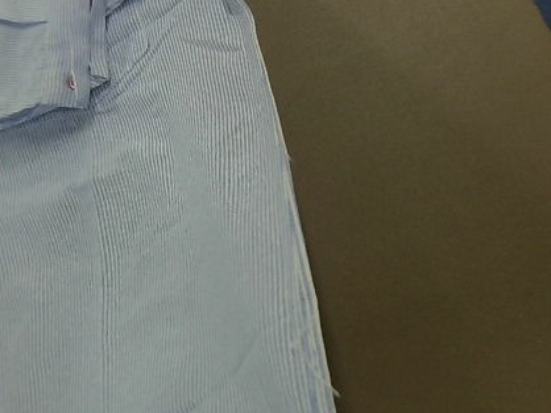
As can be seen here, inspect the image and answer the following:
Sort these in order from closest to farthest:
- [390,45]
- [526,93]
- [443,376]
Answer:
[443,376] < [526,93] < [390,45]

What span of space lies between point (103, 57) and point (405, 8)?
0.632ft

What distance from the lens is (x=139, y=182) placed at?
35.6cm

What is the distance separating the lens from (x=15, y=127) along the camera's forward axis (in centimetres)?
38.7

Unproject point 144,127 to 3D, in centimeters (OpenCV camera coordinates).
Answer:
(-7.9, -4.8, 37.0)

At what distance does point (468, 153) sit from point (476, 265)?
6.5cm

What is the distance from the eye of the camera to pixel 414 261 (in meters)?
0.338

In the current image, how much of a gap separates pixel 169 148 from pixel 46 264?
0.096 metres

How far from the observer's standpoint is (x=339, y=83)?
0.379 m

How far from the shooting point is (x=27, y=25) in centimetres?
41.0

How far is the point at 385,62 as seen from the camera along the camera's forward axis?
37.5 centimetres

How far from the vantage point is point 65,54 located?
392 mm

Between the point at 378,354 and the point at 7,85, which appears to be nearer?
the point at 378,354

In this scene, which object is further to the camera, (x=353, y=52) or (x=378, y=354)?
(x=353, y=52)

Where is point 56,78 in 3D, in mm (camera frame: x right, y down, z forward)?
(-137, -80, 385)

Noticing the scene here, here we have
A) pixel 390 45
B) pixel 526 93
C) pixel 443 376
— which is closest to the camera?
pixel 443 376

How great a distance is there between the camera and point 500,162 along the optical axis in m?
0.340

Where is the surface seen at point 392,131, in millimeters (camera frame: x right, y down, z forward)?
(70, -45, 362)

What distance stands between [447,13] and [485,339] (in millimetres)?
196

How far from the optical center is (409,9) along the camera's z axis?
1.246ft

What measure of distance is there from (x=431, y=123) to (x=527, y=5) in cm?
9.1

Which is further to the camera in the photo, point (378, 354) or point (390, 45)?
point (390, 45)

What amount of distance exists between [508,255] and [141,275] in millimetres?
200
